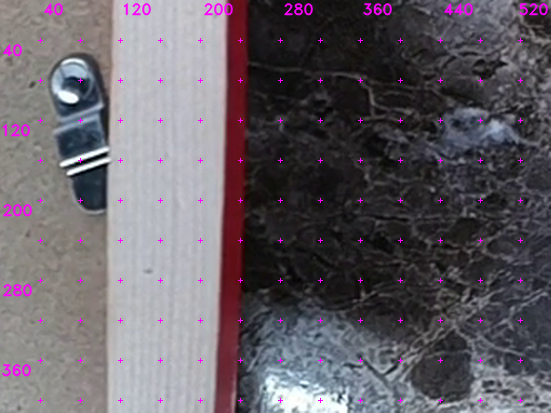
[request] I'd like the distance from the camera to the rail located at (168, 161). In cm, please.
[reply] 7 centimetres
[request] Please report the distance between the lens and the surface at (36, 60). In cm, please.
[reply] 11 centimetres
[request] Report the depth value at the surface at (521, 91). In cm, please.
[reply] 12 centimetres
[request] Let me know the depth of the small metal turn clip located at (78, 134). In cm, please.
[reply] 11 centimetres
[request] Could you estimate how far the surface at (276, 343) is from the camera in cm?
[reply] 14 centimetres
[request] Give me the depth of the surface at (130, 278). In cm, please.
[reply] 7 centimetres
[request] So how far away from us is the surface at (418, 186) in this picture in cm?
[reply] 13 centimetres
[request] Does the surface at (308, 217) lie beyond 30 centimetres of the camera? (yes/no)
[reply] No
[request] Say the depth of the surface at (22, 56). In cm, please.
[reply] 11 centimetres
